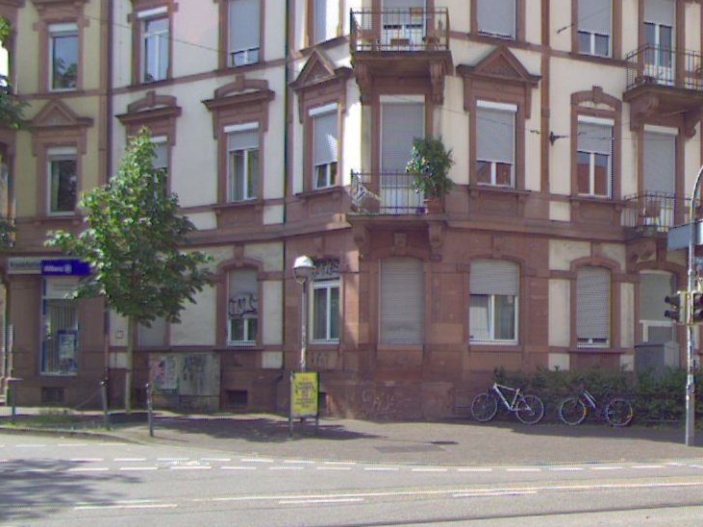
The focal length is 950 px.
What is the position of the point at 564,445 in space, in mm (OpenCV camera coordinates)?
(3765, 3105, 16354)

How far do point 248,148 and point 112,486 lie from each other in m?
17.5

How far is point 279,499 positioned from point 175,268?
1513cm

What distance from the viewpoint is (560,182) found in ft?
78.8

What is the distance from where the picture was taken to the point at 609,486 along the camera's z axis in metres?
10.4

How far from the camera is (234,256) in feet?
86.5

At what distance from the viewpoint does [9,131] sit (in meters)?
30.4

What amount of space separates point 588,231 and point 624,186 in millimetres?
1720

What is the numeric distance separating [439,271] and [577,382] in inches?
165

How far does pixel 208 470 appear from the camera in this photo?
40.5ft

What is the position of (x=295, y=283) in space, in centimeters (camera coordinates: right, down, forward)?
(-139, 50, 2472)

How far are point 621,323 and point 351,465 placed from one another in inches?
530

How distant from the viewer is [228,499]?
975 centimetres

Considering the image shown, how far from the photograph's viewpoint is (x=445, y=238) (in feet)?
75.0

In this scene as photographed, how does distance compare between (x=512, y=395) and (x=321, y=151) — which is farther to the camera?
(x=321, y=151)

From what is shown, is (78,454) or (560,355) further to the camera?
(560,355)

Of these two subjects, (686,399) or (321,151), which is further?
(321,151)

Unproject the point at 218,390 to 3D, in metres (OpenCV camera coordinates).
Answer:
(-3.56, 3.34, 26.19)

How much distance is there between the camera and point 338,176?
23.7 meters

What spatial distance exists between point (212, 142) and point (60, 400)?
8674 mm

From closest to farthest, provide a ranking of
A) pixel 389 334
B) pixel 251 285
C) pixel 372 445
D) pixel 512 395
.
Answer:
1. pixel 372 445
2. pixel 512 395
3. pixel 389 334
4. pixel 251 285

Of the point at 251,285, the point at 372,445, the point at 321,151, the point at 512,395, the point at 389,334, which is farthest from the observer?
the point at 251,285

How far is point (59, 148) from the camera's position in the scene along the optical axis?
30104 mm
